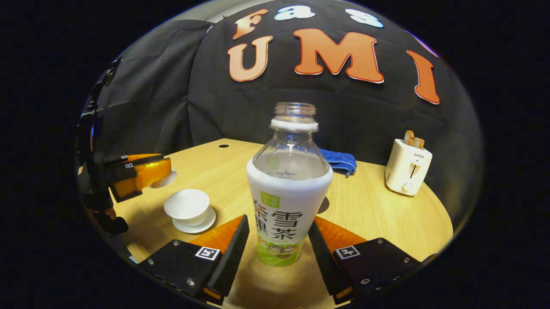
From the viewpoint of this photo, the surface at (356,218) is 9.0 inches away.
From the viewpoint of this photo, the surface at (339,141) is 20.4 inches away.
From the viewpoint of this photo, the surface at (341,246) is 2.9 inches away.
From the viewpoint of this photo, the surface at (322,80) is 17.2 inches away.
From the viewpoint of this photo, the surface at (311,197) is 3.2 inches away.
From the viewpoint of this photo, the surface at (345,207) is 10.4 inches away.
